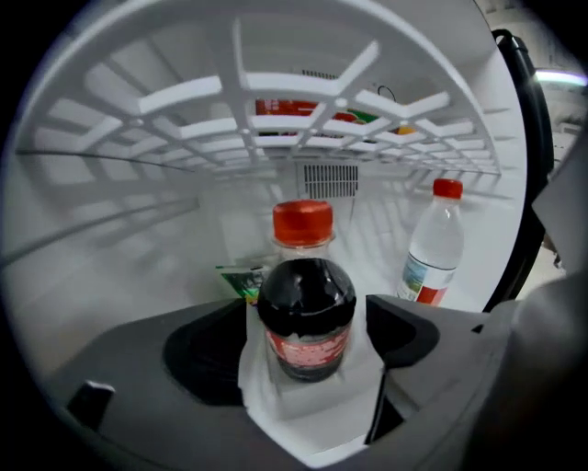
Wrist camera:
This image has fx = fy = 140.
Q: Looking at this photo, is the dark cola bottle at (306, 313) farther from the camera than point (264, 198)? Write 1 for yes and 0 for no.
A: 0
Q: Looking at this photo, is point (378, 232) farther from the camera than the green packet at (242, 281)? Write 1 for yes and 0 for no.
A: 1
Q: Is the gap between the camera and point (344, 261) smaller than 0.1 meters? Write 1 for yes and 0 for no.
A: 0
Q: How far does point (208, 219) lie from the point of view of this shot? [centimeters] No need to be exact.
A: 13 centimeters
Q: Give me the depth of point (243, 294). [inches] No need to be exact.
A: 6 inches
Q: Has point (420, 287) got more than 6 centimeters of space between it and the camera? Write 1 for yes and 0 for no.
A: 1
